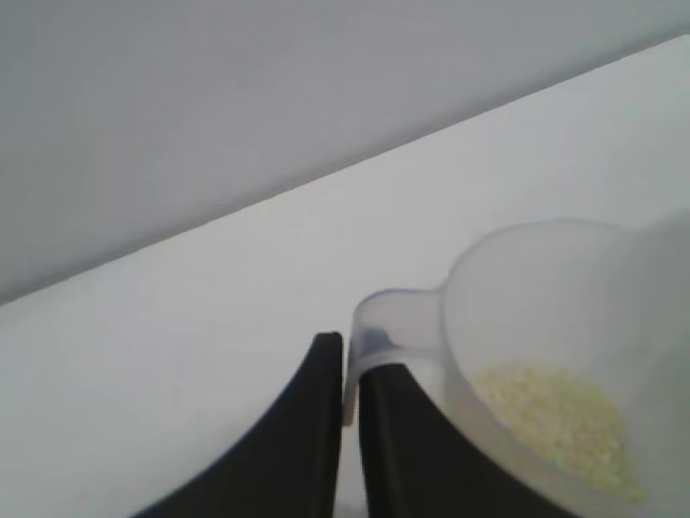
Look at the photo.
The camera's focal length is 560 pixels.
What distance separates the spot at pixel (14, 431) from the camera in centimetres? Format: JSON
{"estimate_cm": 22.7}
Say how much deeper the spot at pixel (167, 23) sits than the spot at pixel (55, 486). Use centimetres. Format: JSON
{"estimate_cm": 6.6}
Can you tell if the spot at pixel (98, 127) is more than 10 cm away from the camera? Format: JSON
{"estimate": true}
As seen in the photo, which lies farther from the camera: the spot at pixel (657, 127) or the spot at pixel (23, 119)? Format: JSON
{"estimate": "spot at pixel (657, 127)"}
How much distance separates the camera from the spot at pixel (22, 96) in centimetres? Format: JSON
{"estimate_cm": 26.1}
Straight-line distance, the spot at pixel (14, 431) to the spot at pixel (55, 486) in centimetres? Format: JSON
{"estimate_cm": 3.9}
